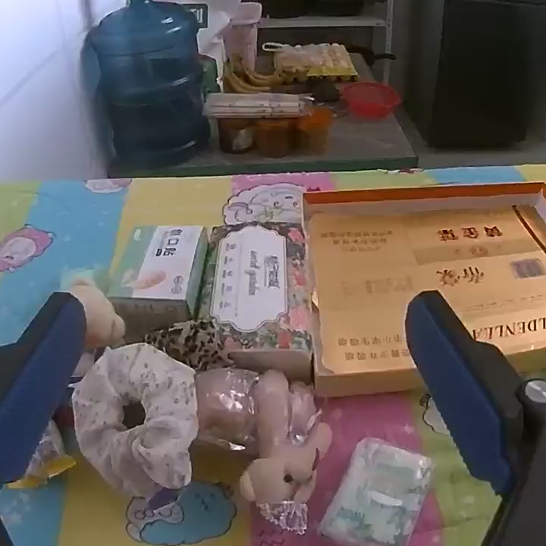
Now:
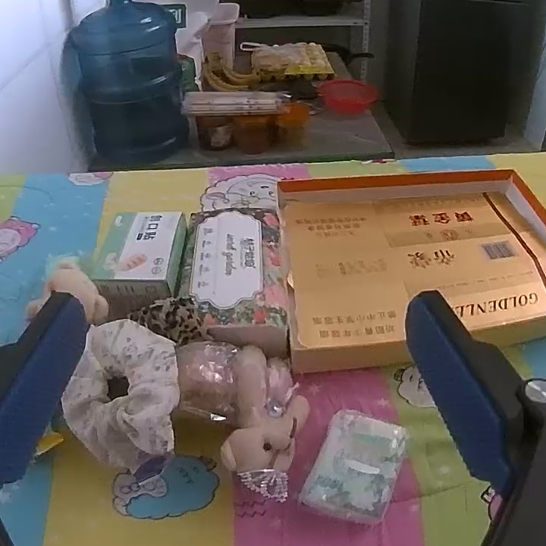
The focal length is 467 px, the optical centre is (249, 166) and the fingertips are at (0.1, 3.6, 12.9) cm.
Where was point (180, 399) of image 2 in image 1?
[199, 430]
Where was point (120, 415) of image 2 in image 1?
[136, 447]
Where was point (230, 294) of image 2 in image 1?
[253, 316]
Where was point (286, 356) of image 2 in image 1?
[309, 382]
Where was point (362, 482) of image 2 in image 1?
[385, 515]
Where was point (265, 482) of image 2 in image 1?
[285, 515]
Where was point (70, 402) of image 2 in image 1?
[85, 428]
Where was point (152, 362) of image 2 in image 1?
[170, 394]
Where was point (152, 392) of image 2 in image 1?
[171, 425]
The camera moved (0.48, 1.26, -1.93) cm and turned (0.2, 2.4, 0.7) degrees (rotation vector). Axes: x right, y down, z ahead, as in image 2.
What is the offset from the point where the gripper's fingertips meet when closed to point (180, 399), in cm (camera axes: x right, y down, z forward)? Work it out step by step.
Same point in image 1: (199, 430)
Lens distortion: too large to triangulate
Estimated depth ~ 26.8 cm
Right of the camera ~ -4.4 cm
Down from the camera ~ 14.8 cm
Offset = (right, down, depth) - fingertips = (-4.4, 14.8, 26.8) - (0.1, 3.6, 12.9) = (-4.5, 11.2, 13.9) cm
Is that point where the fingertips would close? no
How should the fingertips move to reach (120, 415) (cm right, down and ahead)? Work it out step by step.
Same point in image 1: (136, 447)
Lens distortion: too large to triangulate
Estimated depth ~ 23.3 cm
Right of the camera ~ -7.4 cm
Down from the camera ~ 14.3 cm
Offset = (right, down, depth) - fingertips = (-7.4, 14.3, 23.3) - (0.1, 3.6, 12.9) = (-7.5, 10.7, 10.4) cm
Is that point where the fingertips would close? no
